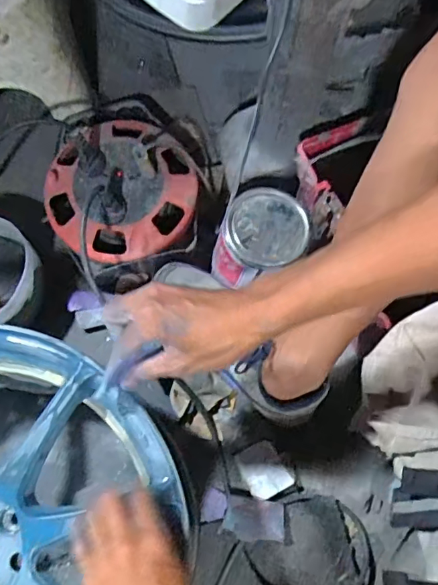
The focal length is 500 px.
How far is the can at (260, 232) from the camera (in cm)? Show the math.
Opposite edges: (247, 190), (247, 283)
True span ≈ 12.0 cm
Span in the image = 283 − 190 = 93 px
Depth = focal length × true span / span in the image = 500 × 12.0 / 93 = 64.5 cm
